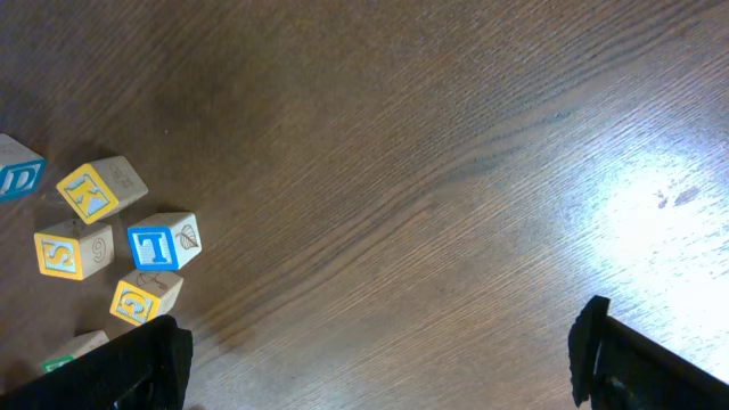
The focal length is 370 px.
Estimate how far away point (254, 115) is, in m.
0.24
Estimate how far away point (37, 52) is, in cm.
23.6
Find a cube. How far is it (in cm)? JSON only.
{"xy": [165, 244], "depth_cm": 23.3}
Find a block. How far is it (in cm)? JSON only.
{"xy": [103, 187], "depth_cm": 22.4}
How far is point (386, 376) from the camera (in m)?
0.29
